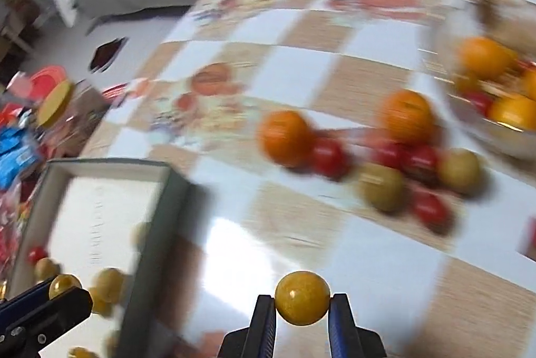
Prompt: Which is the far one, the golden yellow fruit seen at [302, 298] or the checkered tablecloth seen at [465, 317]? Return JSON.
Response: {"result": "checkered tablecloth"}

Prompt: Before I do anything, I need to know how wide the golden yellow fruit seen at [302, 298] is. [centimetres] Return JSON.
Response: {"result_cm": 2.1}

